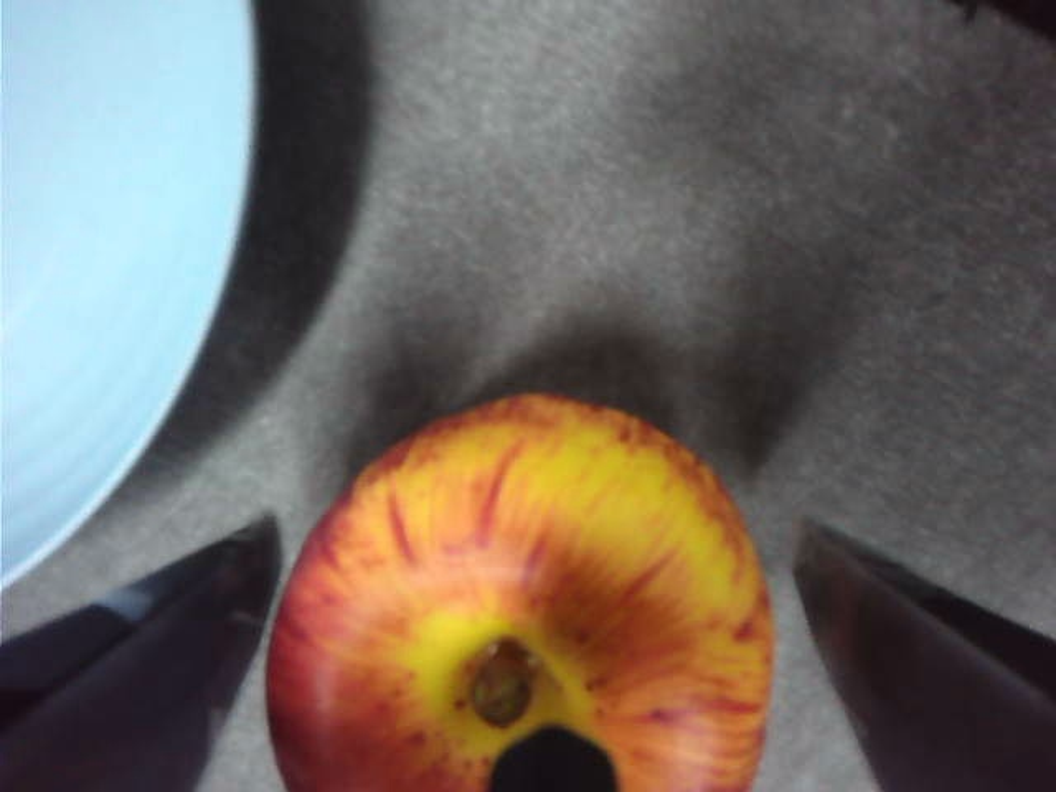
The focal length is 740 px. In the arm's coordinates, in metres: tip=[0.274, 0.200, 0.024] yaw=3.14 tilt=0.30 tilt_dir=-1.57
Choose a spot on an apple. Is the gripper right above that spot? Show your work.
Apple: at (537, 568)
Where the gripper would land: (540, 537)
Gap right in the picture ≈ -0.001 m
Gap up in the picture ≈ 0.009 m (measured parallel to the ground, though from here the point appears below the landing spot)
Picture right, in the arm's axes = (cos(yaw), sin(yaw)) = (cos(3.14), sin(3.14)) = (-1.000, 0.002)
Picture up, in the arm's axes = (-sin(yaw), cos(yaw)) = (-0.002, -1.000)
Move = gap right · picture right + gap up · picture up = -0.001 · (-1.000, 0.002) + 0.009 · (-0.002, -1.000) = (0.001, -0.009) m
New position = tip + move = (0.274, 0.200) + (0.001, -0.009) = (0.275, 0.191) m
Distance to move = √(0.001² + (-0.009)²) = 0.009 m
Lined up (within 0.02 m)? 0.009 < 0.02, so yes
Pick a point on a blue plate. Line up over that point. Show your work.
Blue plate: at (126, 91)
Where the gripper would land: (540, 537)
Gap right in the picture ≈ -0.073 m
Gap up in the picture ≈ 0.077 m
Picture right, in the arm's axes = (cos(yaw), sin(yaw)) = (cos(3.14), sin(3.14)) = (-1.000, 0.002)
Picture up, in the arm's axes = (-sin(yaw), cos(yaw)) = (-0.002, -1.000)
Move = gap right · picture right + gap up · picture up = -0.073 · (-1.000, 0.002) + 0.077 · (-0.002, -1.000) = (0.073, -0.077) m
New position = tip + move = (0.274, 0.200) + (0.073, -0.077) = (0.347, 0.123) m
Distance to move = √(0.073² + (-0.077)²) = 0.106 m
Lined up before the move (within 0.02 m)? 0.106 ≥ 0.02, so no
